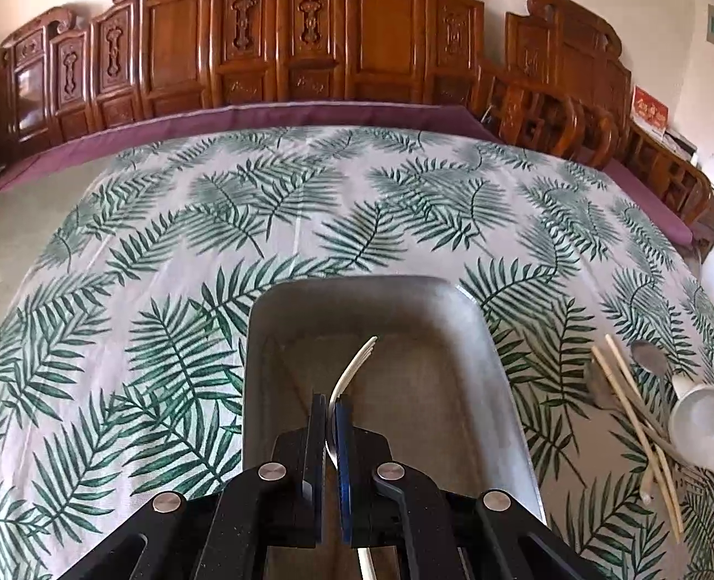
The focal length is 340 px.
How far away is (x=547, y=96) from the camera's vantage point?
2.137ft

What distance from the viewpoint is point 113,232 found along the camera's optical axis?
28.7 cm

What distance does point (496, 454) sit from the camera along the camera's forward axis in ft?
0.484

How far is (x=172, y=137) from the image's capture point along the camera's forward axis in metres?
0.756

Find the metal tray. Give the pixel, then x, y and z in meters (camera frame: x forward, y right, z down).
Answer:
[491, 353], at (0.161, 0.069, 0.031)

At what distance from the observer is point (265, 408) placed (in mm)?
163

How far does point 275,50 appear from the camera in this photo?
883 mm

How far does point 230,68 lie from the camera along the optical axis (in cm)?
89.1

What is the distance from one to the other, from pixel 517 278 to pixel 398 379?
0.523 feet

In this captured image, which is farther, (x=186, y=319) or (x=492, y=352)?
(x=186, y=319)

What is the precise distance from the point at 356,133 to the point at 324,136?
0.050m

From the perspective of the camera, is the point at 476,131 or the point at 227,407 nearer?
the point at 227,407

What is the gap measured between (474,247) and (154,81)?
1.189 meters

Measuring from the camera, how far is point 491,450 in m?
0.154

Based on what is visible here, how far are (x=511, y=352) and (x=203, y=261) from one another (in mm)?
254

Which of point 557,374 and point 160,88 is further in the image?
point 160,88

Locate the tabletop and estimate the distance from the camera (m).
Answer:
(110, 303), 0.224 m

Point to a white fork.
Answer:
(350, 370)

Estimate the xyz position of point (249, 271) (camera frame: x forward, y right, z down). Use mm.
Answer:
(259, -85, -15)

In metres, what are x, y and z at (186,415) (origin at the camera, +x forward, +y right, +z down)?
(0.172, -0.101, 0.073)
